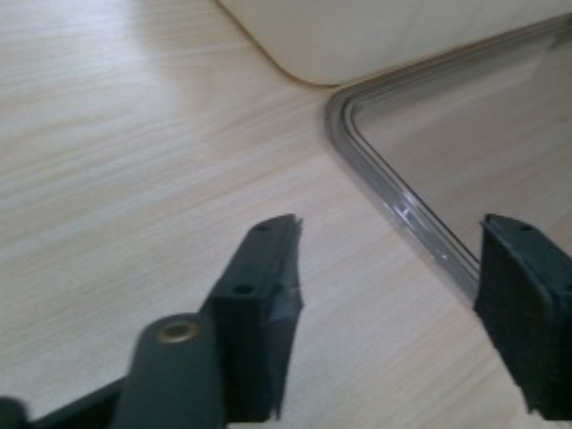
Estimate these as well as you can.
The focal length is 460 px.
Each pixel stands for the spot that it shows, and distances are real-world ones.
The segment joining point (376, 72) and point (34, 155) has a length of 15.3 centimeters.
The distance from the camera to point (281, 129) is 20.1 centimeters.
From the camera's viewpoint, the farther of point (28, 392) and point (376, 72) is point (376, 72).
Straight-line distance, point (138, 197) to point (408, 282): 10.3 centimeters.
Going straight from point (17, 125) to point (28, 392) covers 9.7 centimeters.
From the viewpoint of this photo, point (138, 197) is 17.1 centimeters away.
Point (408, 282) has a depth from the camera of 16.8 centimeters.
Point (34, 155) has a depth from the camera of 17.4 centimeters.
